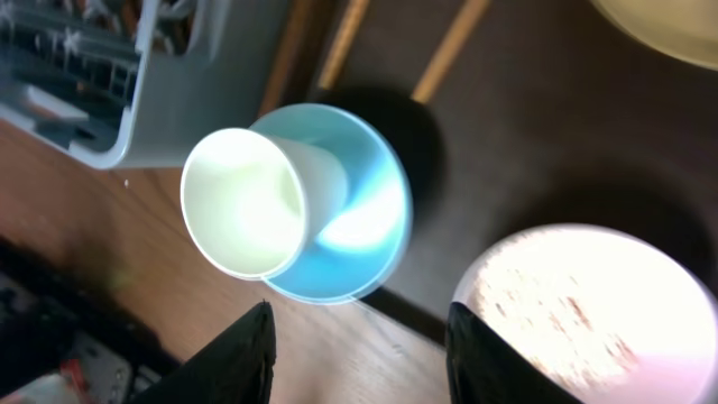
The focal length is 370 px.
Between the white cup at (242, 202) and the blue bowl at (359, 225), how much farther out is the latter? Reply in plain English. Behind the white cup at (242, 202), at a greater camera distance, sits the blue bowl at (359, 225), by 4.2 cm.
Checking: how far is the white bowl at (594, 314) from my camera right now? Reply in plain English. Looking through the camera, the white bowl at (594, 314) is about 20.4 cm away.
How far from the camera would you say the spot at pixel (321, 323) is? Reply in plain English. The spot at pixel (321, 323) has a depth from the camera of 28.5 cm.
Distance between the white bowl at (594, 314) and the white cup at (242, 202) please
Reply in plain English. The distance from the white bowl at (594, 314) to the white cup at (242, 202) is 20.9 cm.
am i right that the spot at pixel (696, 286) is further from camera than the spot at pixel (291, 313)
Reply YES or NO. NO
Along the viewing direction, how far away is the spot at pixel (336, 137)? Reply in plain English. The distance between the lens and the spot at pixel (336, 137) is 21.5 cm.
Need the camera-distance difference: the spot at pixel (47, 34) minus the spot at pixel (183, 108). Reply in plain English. The spot at pixel (47, 34) is more remote from the camera than the spot at pixel (183, 108) by 9.1 cm.
